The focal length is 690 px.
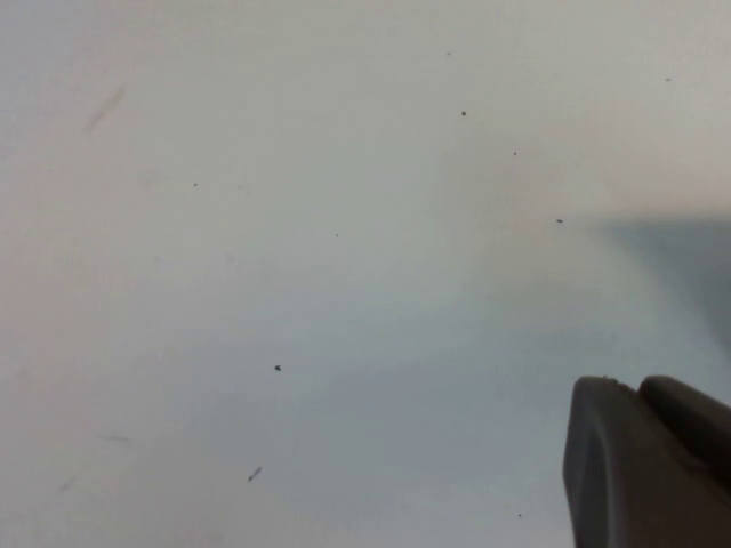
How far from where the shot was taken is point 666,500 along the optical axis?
65 mm

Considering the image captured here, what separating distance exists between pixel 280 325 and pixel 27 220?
17.4cm

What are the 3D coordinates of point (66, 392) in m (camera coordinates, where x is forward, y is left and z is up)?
(0.298, 0.126, -0.047)

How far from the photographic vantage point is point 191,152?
0.416m

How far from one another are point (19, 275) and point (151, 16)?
0.920ft

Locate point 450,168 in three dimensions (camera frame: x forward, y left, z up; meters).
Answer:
(0.382, -0.049, 0.064)

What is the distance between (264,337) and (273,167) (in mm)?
128

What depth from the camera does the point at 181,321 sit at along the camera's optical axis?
0.320 meters

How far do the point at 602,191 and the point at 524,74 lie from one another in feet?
0.398

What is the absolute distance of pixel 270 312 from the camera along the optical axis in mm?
319

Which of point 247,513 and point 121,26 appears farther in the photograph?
point 121,26

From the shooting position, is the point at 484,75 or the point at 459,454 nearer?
the point at 459,454

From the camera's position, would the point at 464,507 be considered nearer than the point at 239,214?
Yes

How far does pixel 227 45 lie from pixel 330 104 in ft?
0.380

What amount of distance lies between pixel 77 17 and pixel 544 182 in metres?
0.408

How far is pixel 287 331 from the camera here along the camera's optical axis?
309 mm

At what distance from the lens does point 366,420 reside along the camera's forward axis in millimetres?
272

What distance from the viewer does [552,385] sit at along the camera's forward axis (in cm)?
27.5

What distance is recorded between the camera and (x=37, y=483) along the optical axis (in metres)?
0.269

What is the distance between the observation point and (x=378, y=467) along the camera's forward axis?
25.8 cm

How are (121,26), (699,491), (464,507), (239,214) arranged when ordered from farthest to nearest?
(121,26)
(239,214)
(464,507)
(699,491)

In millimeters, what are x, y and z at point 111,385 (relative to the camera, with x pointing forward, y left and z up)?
(298, 107, -44)

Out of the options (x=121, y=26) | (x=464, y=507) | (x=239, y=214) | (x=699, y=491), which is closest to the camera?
(x=699, y=491)
